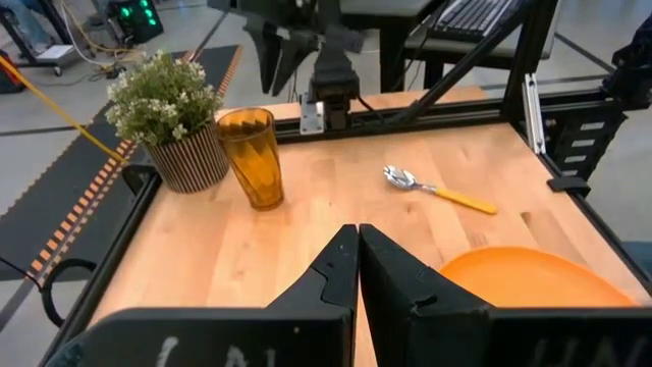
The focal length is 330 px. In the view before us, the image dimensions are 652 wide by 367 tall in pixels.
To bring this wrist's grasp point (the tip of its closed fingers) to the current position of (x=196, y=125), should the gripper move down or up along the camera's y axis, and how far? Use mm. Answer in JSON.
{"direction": "up", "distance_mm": 124}

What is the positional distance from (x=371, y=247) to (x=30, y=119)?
4044mm

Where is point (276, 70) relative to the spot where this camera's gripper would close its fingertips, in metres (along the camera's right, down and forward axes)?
(-0.075, -0.163, 0.299)

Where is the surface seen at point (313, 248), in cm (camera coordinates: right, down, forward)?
(-2.4, 9.5, 51.1)

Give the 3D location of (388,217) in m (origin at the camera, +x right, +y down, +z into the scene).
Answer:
(0.098, 0.050, 0.543)

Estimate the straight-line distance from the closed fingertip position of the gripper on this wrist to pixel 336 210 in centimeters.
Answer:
45.7

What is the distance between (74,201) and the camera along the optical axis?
202.7 centimetres

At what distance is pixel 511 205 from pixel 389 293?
21.50 inches

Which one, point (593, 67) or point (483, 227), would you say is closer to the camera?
point (483, 227)

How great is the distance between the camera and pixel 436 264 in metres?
0.468

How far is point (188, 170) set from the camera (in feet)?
1.974

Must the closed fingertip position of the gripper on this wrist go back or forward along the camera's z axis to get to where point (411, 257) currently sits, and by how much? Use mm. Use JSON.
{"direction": "back", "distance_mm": 31}

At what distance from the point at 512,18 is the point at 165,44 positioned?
4.633m

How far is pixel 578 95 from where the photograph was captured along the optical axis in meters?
0.735

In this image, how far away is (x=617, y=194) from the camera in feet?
5.517

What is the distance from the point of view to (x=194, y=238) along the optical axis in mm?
547

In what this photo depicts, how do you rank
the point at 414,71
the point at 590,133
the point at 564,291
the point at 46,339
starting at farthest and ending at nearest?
the point at 46,339 → the point at 414,71 → the point at 590,133 → the point at 564,291

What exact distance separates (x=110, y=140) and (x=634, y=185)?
3425mm

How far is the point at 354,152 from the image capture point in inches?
26.84

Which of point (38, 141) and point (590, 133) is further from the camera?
point (38, 141)

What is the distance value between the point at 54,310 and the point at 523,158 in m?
1.645

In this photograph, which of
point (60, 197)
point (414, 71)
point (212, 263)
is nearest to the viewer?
point (212, 263)

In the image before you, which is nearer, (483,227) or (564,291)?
(564,291)

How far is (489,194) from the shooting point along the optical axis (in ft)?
1.835

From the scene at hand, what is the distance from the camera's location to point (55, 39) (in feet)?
13.393

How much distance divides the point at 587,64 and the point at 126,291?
364.7 centimetres

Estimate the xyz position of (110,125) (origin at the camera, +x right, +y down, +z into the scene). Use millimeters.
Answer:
(-1818, -508, 2726)
